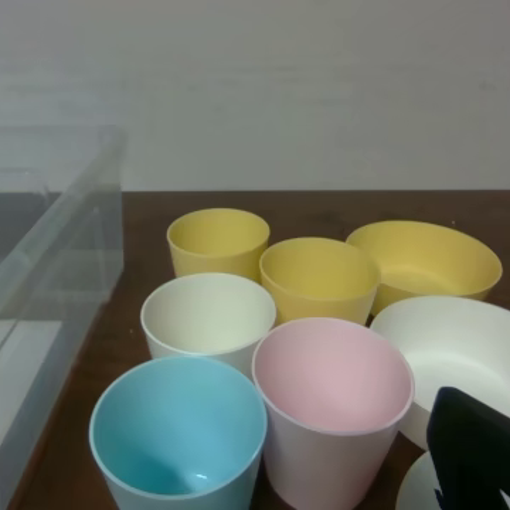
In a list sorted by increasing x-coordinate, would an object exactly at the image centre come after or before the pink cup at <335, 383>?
Before.
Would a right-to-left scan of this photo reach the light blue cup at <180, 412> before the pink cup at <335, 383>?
No.
